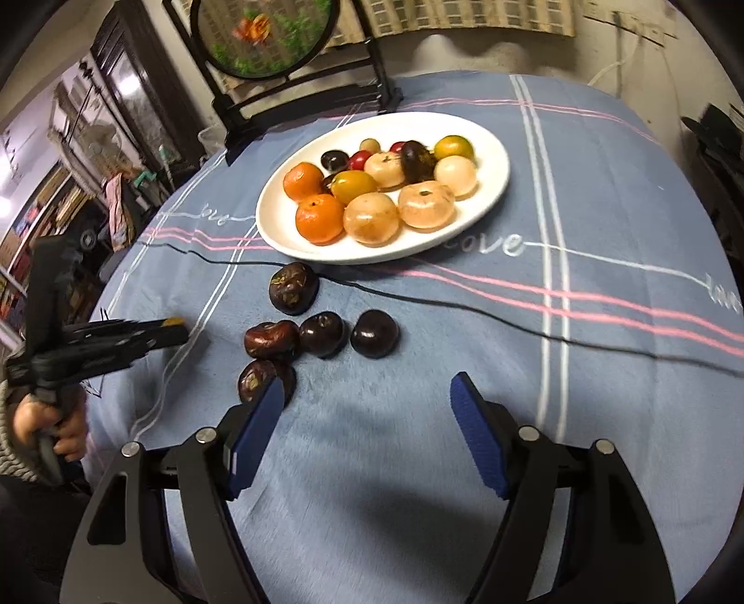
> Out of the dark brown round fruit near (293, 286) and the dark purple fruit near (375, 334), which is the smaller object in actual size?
the dark purple fruit
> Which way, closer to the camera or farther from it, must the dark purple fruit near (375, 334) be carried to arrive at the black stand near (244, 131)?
farther
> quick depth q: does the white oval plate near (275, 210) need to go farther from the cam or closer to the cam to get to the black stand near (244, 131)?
farther
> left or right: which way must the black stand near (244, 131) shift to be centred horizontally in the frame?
right
